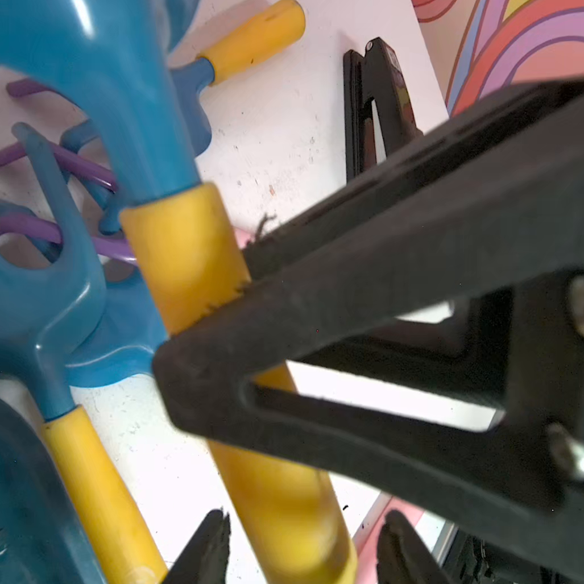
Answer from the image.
camera depth of the yellow handle at (x=181, y=237) = 7.1 cm
the yellow handle at (x=181, y=237) side relative to gripper (left/right) = Left
Cam view up-or-down from the gripper axis for the yellow handle at (x=181, y=237) = Up
